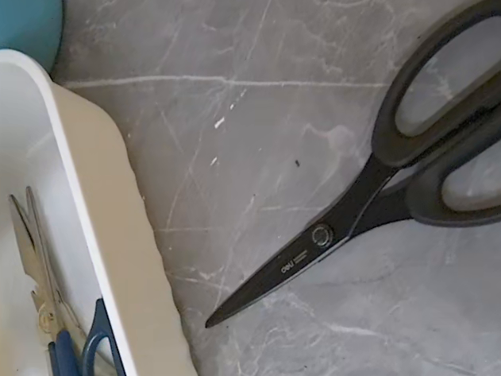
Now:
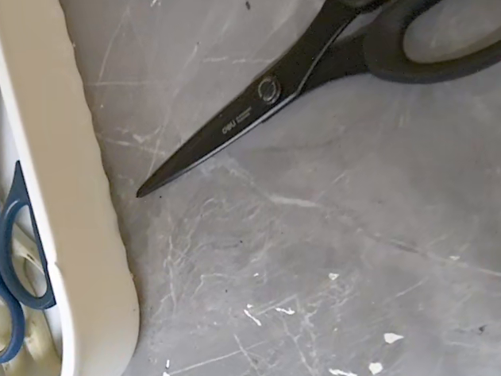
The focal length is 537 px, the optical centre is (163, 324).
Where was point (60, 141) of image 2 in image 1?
[138, 288]
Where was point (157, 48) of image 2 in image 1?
[218, 199]
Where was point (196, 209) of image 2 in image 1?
[261, 337]
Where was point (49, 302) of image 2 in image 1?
out of view
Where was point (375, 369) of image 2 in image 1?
out of view
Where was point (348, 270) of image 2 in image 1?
out of view
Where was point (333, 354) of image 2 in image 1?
out of view
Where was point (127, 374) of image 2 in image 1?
out of view
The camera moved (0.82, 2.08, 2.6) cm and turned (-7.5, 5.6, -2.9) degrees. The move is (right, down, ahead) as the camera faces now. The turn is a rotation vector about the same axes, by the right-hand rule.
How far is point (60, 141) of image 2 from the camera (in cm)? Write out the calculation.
Same point in image 1: (138, 288)
Lens distortion: small, but non-square pixels can throw off triangulation
Estimated depth ≈ 22.3 cm
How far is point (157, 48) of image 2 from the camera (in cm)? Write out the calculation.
Same point in image 1: (218, 199)
Lens distortion: small, but non-square pixels can throw off triangulation
Estimated depth ≈ 23.9 cm
